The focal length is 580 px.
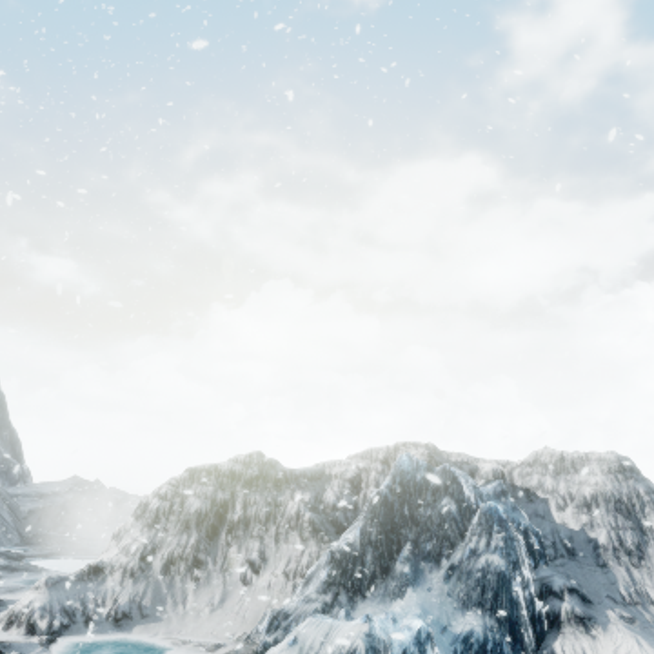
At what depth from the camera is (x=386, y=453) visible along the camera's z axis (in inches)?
911

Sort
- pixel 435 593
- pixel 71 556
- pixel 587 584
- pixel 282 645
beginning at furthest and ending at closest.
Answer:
pixel 71 556, pixel 587 584, pixel 435 593, pixel 282 645

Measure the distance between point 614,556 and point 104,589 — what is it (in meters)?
14.7

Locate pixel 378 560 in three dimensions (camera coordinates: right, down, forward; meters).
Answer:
(1.41, 6.50, 16.02)

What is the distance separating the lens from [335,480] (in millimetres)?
21901

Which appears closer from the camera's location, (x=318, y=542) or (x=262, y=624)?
(x=262, y=624)

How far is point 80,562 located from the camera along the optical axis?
29.9 meters

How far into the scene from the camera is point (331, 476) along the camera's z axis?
22.0 meters

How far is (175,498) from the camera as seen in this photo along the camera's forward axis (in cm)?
2009

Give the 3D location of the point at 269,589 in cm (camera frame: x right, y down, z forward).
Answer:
(-174, 797, 1740)

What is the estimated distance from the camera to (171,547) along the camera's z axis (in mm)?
18534

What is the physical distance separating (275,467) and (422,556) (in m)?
7.08

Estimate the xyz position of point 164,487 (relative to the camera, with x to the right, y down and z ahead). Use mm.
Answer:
(-5828, 5836, 20562)

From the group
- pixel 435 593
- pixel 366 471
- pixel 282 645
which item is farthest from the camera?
pixel 366 471

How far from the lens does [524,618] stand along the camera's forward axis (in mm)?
14097

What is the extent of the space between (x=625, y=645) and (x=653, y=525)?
5.02 meters

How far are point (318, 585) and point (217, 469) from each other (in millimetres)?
7024

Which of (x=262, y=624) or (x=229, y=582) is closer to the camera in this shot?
(x=262, y=624)

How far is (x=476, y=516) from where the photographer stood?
17.0 metres

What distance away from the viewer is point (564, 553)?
16.9m

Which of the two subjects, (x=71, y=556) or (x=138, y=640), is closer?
(x=138, y=640)

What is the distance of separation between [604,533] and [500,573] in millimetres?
4466

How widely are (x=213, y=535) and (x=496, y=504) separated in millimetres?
9113
